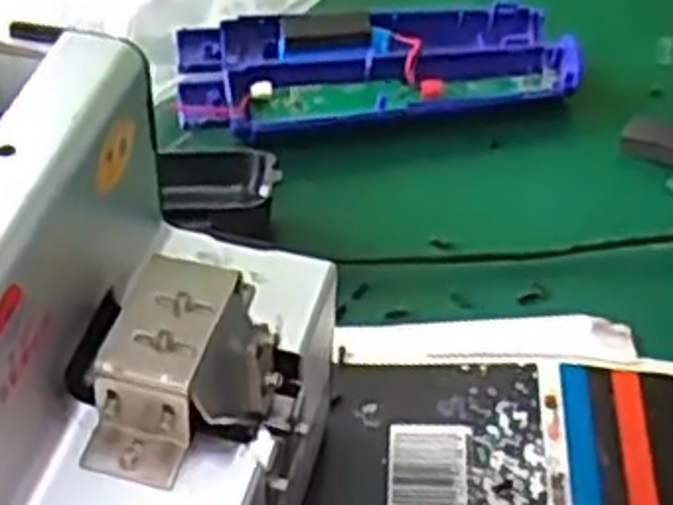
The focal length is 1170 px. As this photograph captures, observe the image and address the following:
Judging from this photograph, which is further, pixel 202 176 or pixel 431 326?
pixel 202 176

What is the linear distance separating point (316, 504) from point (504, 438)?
0.222 feet

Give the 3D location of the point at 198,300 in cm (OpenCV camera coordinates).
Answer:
(-3.7, 1.3, 30.5)

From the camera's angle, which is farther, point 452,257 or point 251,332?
point 452,257

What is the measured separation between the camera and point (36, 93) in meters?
0.297

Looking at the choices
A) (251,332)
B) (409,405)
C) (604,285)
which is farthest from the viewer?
(604,285)

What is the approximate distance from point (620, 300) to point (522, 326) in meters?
0.042

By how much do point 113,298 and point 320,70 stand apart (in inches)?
8.89

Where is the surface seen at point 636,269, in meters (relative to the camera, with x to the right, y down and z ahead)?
(0.114, 0.007, 0.457)

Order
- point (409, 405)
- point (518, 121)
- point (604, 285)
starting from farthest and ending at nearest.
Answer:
1. point (518, 121)
2. point (604, 285)
3. point (409, 405)

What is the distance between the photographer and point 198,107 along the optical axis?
503 millimetres

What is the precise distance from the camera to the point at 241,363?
1.032 feet

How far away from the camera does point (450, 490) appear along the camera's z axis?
0.383 metres

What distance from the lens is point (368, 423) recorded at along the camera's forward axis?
404mm

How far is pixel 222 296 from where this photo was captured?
1.017 feet

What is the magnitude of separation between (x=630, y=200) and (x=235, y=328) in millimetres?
235

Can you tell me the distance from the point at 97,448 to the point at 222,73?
0.825 ft

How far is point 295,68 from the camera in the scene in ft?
1.718

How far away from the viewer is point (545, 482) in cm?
38.3

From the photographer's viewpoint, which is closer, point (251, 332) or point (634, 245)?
point (251, 332)

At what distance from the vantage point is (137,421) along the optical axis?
299 millimetres

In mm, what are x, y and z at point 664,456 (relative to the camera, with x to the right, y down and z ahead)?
(108, 68, 396)

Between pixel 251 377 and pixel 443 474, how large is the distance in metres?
0.101
